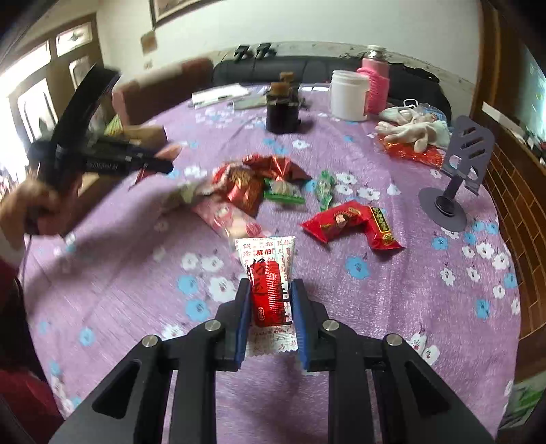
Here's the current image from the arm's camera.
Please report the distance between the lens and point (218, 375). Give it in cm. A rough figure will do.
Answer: Seen from the camera, point (218, 375) lies at a depth of 12 centimeters.
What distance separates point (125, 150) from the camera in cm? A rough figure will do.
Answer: The camera is separated from point (125, 150) by 20 centimeters.
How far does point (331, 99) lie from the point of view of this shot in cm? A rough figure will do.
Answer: The picture puts point (331, 99) at a depth of 38 centimeters.
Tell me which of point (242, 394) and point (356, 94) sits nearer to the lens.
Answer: Of point (242, 394) and point (356, 94), the shallower in depth is point (242, 394).
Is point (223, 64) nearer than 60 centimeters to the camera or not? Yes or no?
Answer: No.
